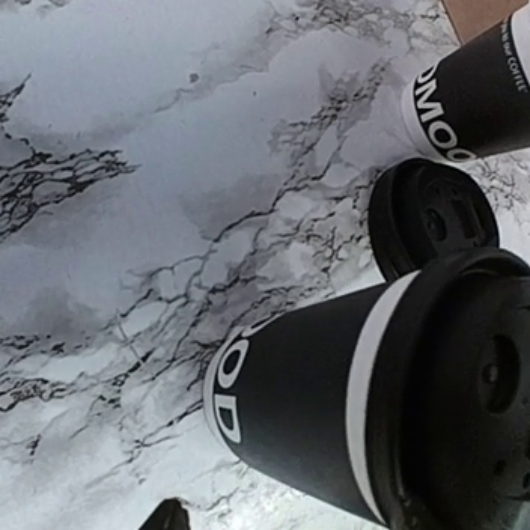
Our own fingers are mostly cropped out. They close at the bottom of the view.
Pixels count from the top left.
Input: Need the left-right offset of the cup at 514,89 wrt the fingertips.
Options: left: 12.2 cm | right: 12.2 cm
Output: right: 12.2 cm
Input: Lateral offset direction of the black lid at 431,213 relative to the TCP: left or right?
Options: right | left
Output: right
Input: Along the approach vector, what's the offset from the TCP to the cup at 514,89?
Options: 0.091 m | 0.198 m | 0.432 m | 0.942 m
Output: 0.198 m
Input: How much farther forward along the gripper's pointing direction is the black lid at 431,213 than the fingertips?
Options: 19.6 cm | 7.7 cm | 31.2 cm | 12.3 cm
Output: 19.6 cm
